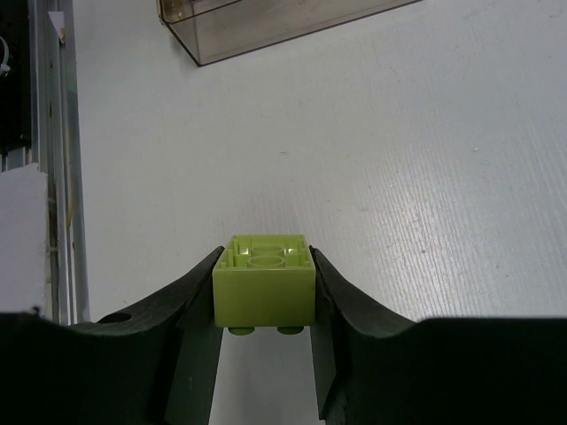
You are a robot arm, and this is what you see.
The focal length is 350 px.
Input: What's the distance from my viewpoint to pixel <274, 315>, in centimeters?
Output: 11.4
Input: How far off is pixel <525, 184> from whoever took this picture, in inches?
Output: 10.1
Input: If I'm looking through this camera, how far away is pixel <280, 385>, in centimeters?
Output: 26.5
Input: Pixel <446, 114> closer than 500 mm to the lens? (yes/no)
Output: Yes
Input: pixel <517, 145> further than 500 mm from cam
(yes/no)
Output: No
